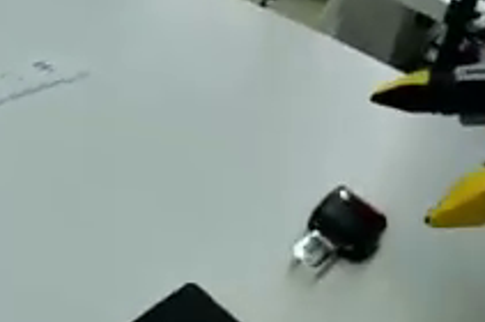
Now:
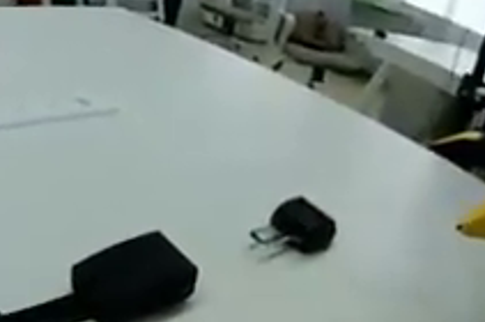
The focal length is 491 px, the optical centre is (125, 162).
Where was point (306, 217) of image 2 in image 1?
[352, 217]
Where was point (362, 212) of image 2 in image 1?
[392, 186]
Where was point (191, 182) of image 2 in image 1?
[200, 173]
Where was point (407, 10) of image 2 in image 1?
out of view
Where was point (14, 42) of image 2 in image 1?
out of view
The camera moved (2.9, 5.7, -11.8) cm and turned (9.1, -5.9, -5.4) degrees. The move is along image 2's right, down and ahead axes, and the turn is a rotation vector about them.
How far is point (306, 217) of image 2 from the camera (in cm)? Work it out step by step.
In image 1: (352, 217)
Lens distortion: too large to triangulate
Depth ≈ 42.1 cm
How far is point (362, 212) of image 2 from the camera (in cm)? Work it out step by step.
In image 1: (392, 186)
Lens distortion: too large to triangulate
Depth ≈ 50.1 cm
